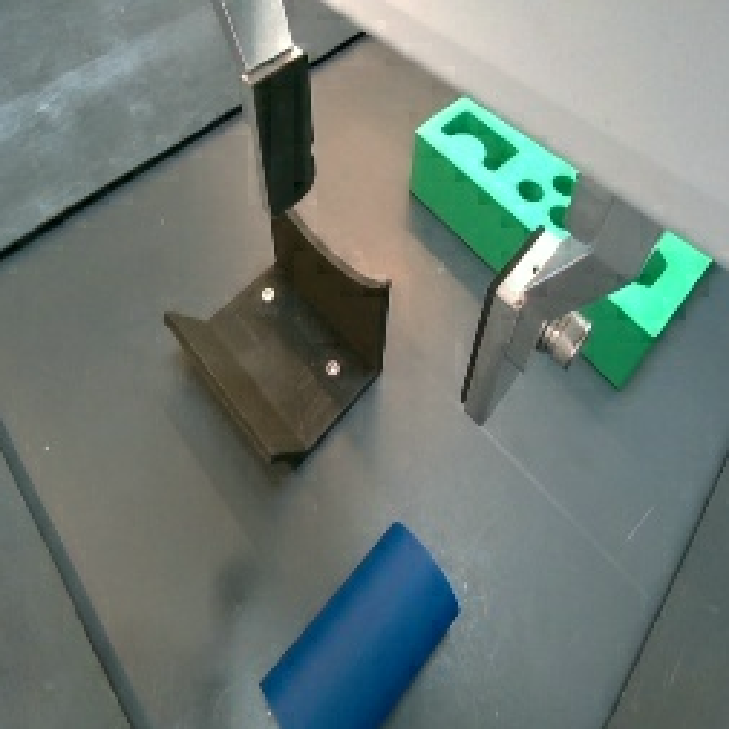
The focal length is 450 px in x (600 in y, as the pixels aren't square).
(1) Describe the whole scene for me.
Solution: A gripper with two separate fingers is held over a grey surface. Below it are a dark cradle-shaped holder, a green block with cutouts, and a curved blue piece near the bottom edge. A pale, blurred part of the equipment covers the upper right corner.
(2) Say the depth of point (133, 329).
Solution: 35.3 cm
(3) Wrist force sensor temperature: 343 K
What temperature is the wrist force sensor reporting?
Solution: 343 K
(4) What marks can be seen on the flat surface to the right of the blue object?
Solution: There are a few thin, pale scratch-like lines on the grey surface.
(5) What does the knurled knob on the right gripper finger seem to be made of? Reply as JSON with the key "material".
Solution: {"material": "metal"}
